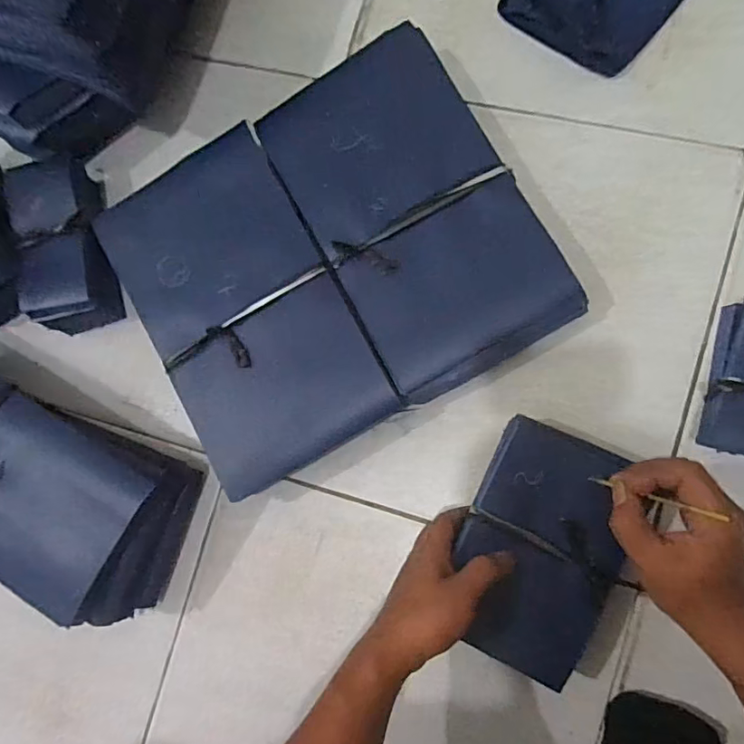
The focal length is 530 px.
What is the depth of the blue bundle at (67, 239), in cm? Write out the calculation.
Edge pixels: (41, 162), (75, 335)
True size ~ 17.9 cm
Apparent size = sqrt((75 - 41)**2 + (335 - 162)**2) = 176 px
Depth = focal length * true size / apparent size = 530 * 17.9 / 176 = 53.9 cm
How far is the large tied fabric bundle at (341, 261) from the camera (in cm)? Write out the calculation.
Edge pixels: (166, 376), (506, 167)
True size ~ 37.6 cm
Apparent size = sqrt((506 - 166)**2 + (376 - 167)**2) = 399 px
Depth = focal length * true size / apparent size = 530 * 37.6 / 399 = 49.9 cm
